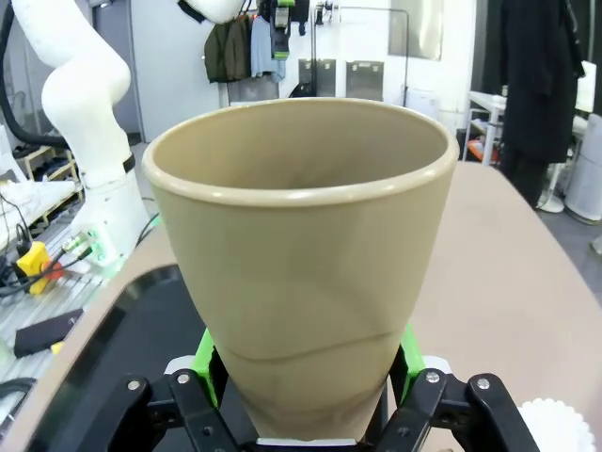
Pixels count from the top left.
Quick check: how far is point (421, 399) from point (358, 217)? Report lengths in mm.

Somewhere around 61mm.

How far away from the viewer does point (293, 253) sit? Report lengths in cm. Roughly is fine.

I'd estimate 7cm.

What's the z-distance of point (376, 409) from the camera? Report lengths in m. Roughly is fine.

Its depth is about 0.22m.

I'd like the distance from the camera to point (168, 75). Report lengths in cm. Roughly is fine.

Point (168, 75) sits about 351cm away.

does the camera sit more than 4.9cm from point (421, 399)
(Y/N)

Y

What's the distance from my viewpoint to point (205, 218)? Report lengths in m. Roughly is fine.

The depth is 0.06m.

